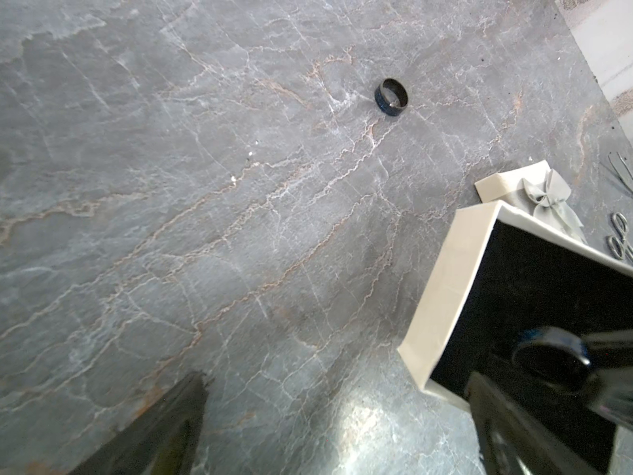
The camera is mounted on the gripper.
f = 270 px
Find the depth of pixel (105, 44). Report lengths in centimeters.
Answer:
11.7 centimeters
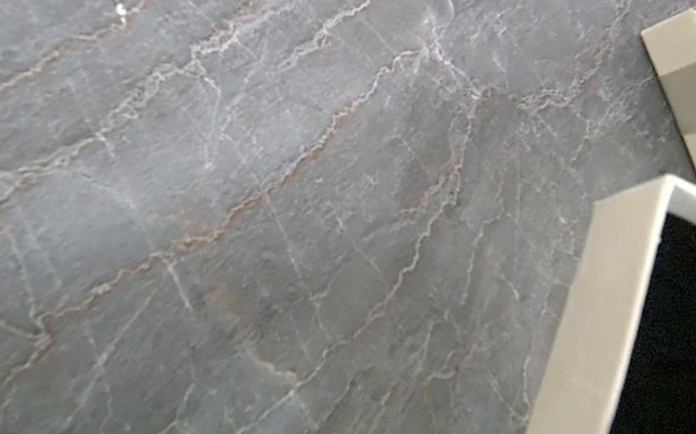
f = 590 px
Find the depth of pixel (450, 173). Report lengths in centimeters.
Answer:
15.3 centimeters
